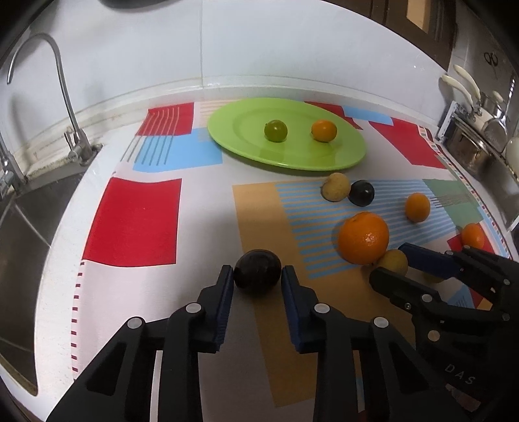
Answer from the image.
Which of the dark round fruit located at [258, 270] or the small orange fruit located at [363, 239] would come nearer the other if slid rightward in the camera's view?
the dark round fruit
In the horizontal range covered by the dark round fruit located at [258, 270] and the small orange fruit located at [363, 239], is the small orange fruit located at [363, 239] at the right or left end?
right
